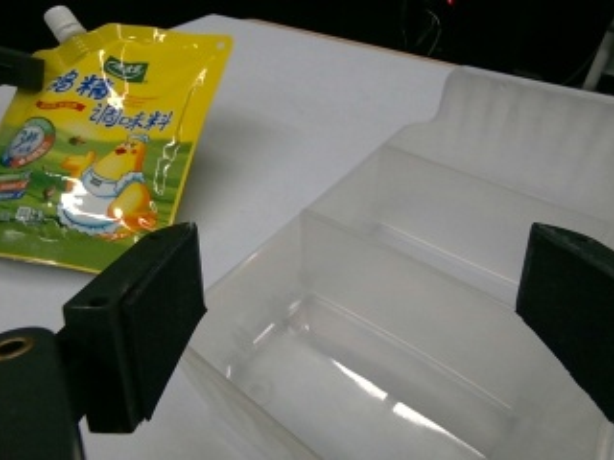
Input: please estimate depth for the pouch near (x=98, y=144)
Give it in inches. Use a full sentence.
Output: Relative to the camera, the pouch near (x=98, y=144) sits at a depth of 11.5 inches.
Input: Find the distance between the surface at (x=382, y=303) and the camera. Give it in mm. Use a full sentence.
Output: The distance between the lens and the surface at (x=382, y=303) is 208 millimeters.
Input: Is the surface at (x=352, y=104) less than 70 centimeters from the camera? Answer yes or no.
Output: Yes
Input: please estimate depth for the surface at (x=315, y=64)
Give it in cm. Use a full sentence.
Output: The distance between the lens and the surface at (x=315, y=64) is 49.5 centimeters.
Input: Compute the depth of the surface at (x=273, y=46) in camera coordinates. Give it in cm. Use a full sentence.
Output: The camera sees the surface at (x=273, y=46) at a depth of 54.4 centimeters.
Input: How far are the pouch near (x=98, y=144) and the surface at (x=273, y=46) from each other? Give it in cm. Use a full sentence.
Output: The direct distance between the pouch near (x=98, y=144) and the surface at (x=273, y=46) works out to 32.6 centimeters.
